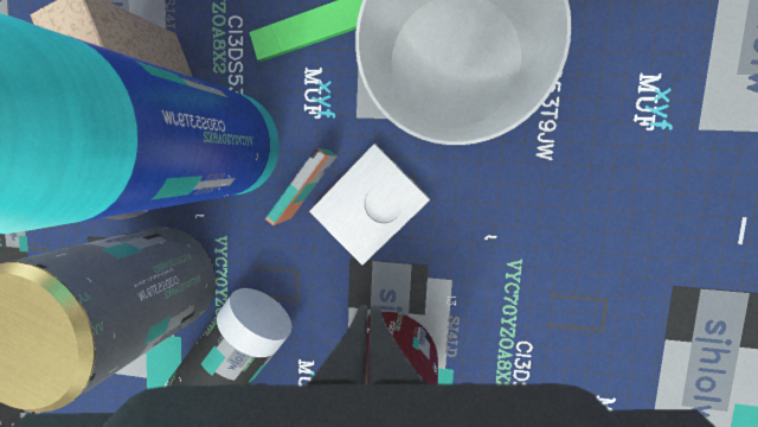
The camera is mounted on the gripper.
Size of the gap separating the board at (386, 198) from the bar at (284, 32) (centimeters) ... 7
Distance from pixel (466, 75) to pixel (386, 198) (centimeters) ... 9
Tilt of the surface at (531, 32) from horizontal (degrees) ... 74
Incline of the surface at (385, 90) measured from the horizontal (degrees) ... 75
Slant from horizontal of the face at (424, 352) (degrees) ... 90
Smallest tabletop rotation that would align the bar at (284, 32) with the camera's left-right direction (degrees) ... 15
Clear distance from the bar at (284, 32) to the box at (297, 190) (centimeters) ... 7
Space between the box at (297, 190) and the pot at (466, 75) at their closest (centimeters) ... 4
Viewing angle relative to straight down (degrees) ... 11
